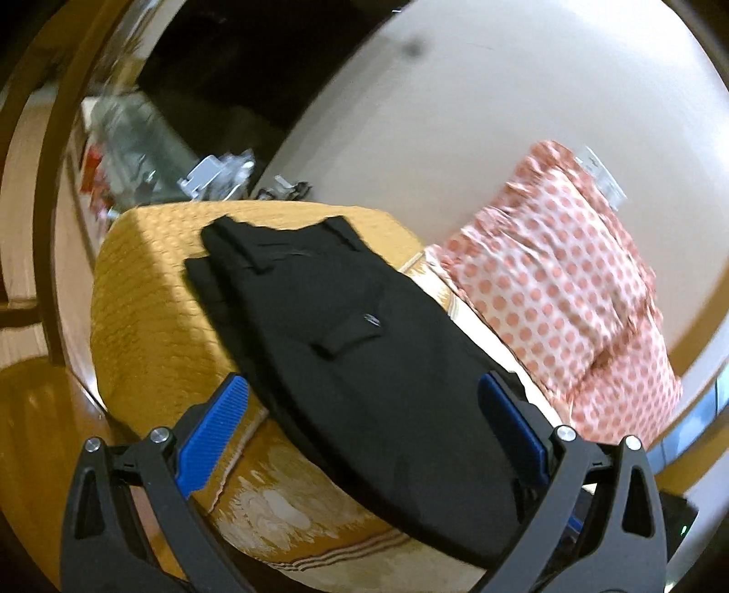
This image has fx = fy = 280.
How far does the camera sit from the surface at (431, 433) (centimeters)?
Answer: 15.1 cm
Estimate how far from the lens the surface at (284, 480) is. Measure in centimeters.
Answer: 12.9 cm
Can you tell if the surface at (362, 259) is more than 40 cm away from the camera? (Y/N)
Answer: N
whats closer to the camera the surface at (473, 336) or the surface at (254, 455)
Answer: the surface at (254, 455)
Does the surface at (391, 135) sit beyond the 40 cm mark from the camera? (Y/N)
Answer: Y
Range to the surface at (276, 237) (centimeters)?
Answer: 19.2 cm
